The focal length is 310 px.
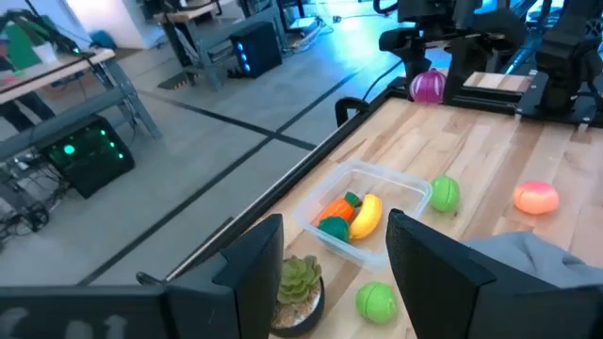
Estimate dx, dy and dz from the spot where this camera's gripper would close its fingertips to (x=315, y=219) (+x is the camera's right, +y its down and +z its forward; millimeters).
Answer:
(9, 67, 449)

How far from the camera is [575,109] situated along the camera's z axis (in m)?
0.59

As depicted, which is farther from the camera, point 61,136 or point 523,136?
point 61,136

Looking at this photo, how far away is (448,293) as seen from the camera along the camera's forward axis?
2.64 inches

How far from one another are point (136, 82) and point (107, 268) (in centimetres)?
320.8

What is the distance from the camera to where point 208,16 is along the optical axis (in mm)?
3510

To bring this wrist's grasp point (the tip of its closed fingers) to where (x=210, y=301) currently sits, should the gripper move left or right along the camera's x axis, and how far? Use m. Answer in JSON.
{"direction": "left", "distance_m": 0.025}

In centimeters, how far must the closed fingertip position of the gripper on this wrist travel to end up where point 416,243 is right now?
3.5

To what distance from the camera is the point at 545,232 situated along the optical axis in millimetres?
438

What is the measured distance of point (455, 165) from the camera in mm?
584

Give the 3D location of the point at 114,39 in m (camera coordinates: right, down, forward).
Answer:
(-3.165, -2.224, 5.029)

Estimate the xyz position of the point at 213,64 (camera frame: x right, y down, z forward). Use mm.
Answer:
(-1001, -1188, 3341)

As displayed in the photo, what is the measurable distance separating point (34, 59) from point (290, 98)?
6.742 feet

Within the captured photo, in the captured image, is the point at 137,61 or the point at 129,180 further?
the point at 137,61

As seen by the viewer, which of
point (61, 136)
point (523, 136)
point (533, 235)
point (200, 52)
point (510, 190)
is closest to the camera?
point (533, 235)

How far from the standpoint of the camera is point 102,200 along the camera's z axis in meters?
2.31

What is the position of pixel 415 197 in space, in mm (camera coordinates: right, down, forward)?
(200, 44, 547)

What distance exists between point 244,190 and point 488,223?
1686mm

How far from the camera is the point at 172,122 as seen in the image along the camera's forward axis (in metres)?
3.09

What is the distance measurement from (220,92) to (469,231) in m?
3.37

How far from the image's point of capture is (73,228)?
2.12 m

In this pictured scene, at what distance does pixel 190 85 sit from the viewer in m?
3.85

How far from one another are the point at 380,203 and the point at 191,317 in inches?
19.91

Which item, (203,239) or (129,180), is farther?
(129,180)

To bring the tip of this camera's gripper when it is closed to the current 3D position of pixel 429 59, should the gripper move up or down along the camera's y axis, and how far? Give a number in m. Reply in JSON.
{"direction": "up", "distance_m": 0.186}

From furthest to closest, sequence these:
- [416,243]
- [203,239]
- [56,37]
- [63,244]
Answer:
[56,37] → [63,244] → [203,239] → [416,243]

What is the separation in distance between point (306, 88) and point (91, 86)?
7.749ft
